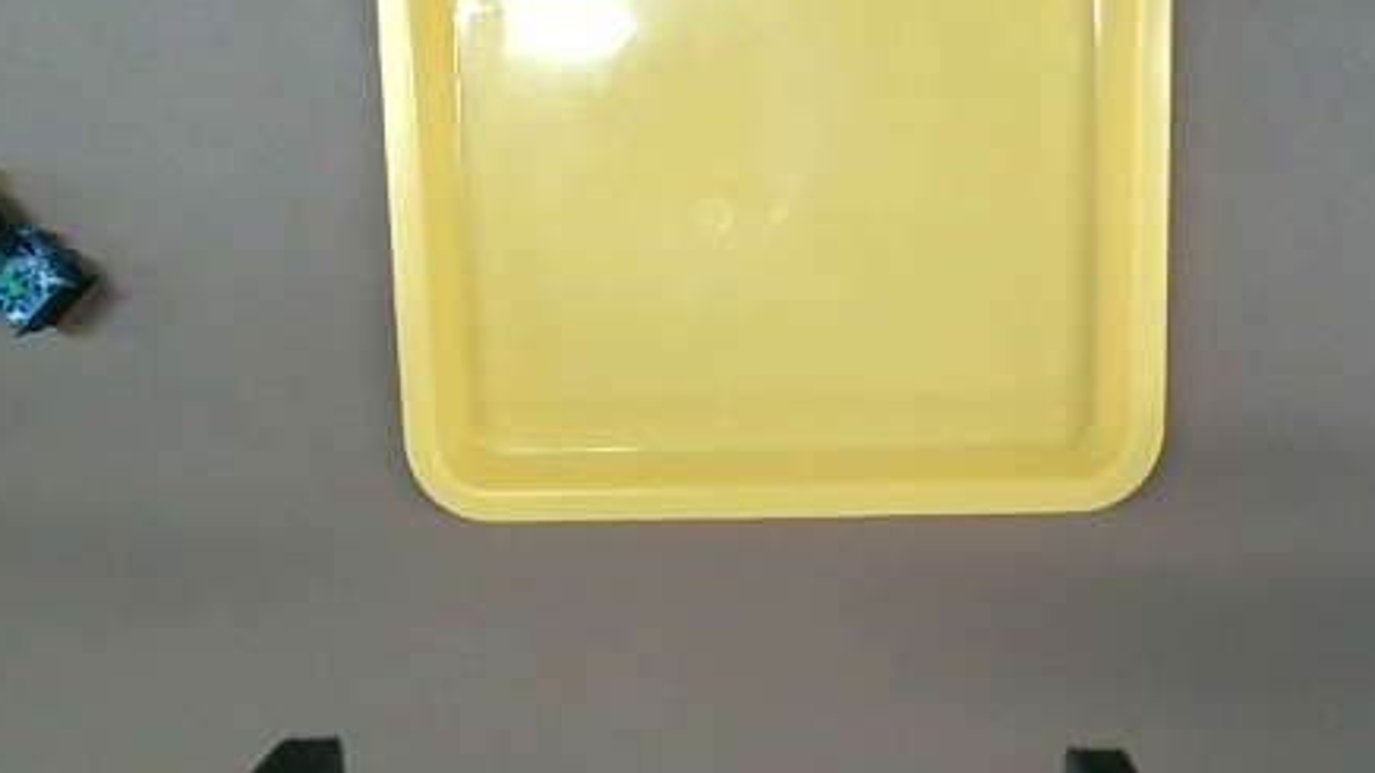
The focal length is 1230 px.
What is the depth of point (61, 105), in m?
0.549
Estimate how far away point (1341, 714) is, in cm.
57.4
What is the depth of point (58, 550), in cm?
57.6
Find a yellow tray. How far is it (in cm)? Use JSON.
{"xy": [777, 190], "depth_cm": 54.8}
